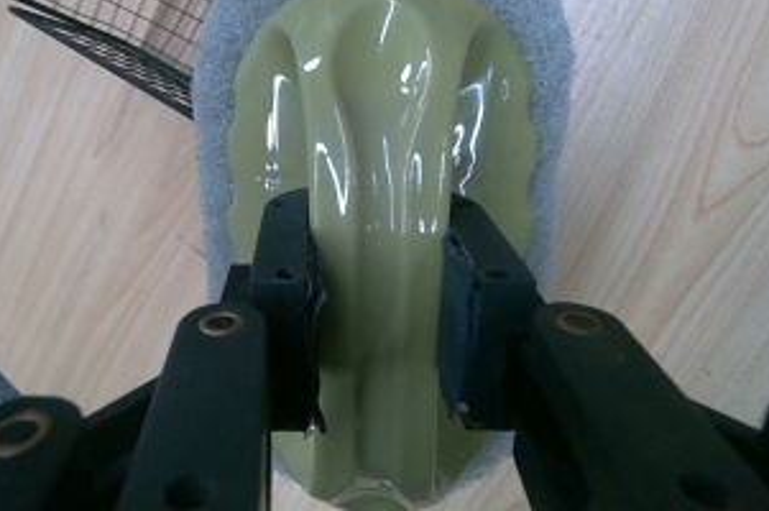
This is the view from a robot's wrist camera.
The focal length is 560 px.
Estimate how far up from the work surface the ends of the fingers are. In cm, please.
around 15 centimetres

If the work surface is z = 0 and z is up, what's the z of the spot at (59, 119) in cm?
around 0 centimetres

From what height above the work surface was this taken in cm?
around 26 centimetres

